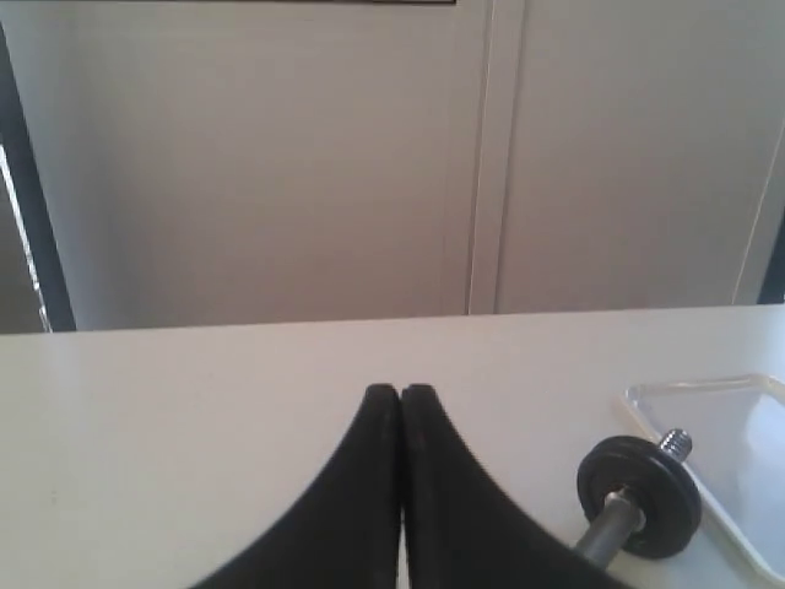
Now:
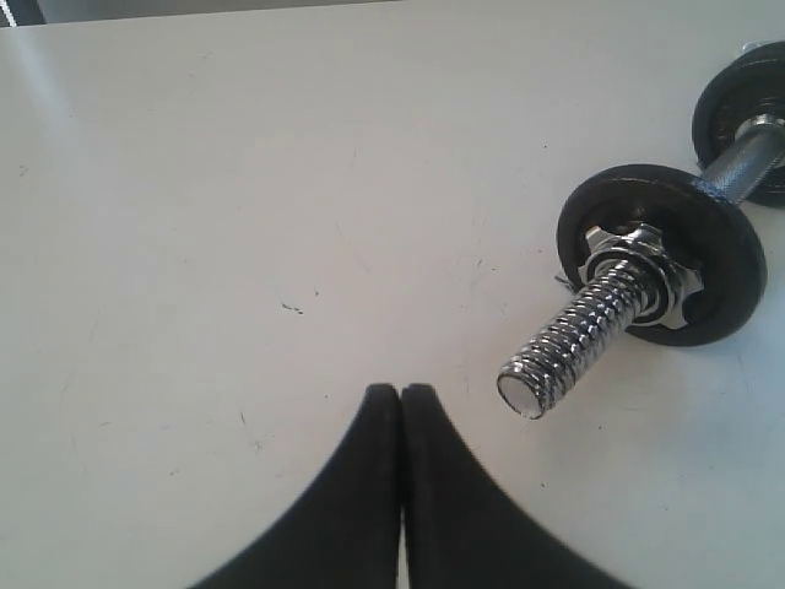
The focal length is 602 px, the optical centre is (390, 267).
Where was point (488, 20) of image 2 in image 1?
[436, 344]
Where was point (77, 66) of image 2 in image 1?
[104, 388]
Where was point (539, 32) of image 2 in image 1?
[475, 359]
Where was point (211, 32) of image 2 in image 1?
[216, 351]
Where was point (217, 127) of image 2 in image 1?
[216, 458]
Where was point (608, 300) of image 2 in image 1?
out of view
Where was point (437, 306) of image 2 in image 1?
out of view
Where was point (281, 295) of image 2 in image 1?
out of view
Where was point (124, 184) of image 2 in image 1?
[138, 522]
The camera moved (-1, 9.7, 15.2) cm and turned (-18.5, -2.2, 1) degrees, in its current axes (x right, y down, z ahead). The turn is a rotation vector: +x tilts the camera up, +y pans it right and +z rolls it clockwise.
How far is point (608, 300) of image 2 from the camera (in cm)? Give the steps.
In image 1: out of view, so can't triangulate
Depth ~ 23.7 cm
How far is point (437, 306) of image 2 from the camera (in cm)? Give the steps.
In image 1: out of view, so can't triangulate
Depth ~ 30.6 cm
